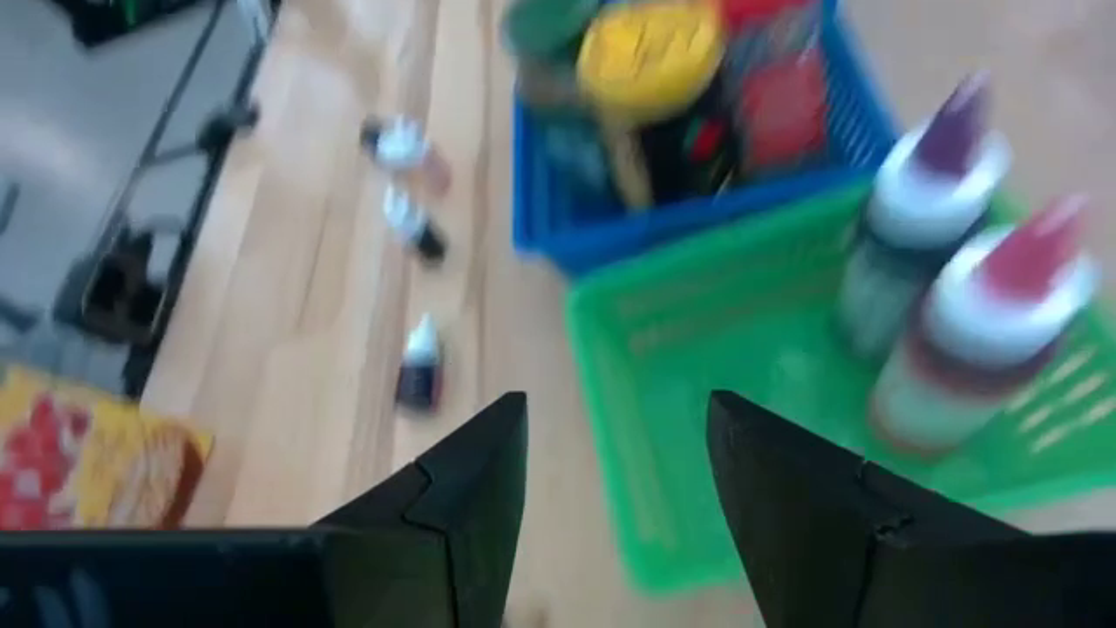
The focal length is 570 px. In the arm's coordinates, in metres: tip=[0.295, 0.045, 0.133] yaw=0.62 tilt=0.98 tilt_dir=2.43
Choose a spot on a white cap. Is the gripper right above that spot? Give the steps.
White cap: at (421, 354)
Spot straight below the gripper: (703, 547)
Offset right in the picture ≈ -0.121 m
Offset up in the picture ≈ 0.092 m
Picture right, in the arm's axes = (cos(yaw), sin(yaw)) = (cos(0.62), sin(0.62)) = (0.814, 0.581)
Picture up, in the arm's axes = (-sin(yaw), cos(yaw)) = (-0.581, 0.814)
Move = offset right × picture right + offset up × picture up = -0.121 × (0.814, 0.581) + 0.092 × (-0.581, 0.814) = (-0.152, 0.005) m
New position = tip + move = (0.295, 0.045) + (-0.152, 0.005) = (0.143, 0.050) m
Length of the move = √((-0.152)² + 0.005²) = 0.152 m
Lined up (within 0.02 m)? 0.152 ≥ 0.02, so no
